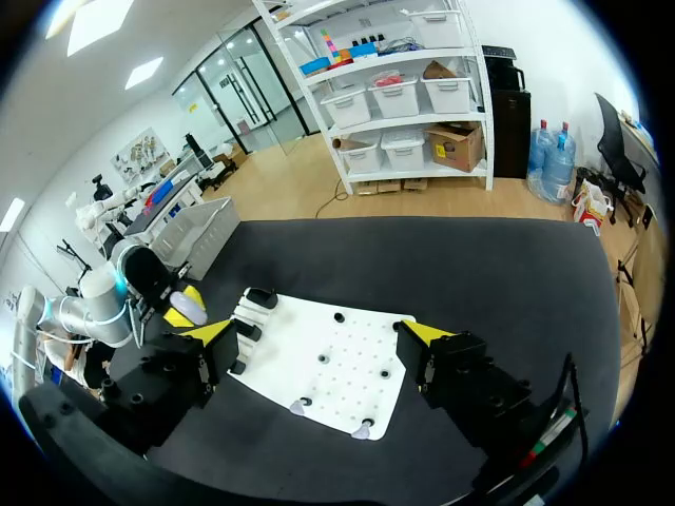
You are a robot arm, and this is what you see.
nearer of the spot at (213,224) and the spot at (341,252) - the spot at (341,252)
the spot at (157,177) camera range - 3325 millimetres
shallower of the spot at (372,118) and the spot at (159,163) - the spot at (372,118)
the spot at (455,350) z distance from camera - 61 millimetres
